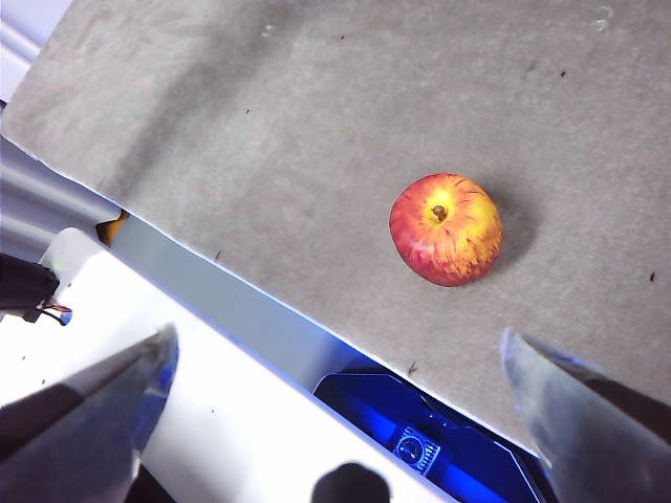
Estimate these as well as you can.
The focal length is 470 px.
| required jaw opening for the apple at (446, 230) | 76 millimetres |
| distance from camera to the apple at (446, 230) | 290 millimetres |
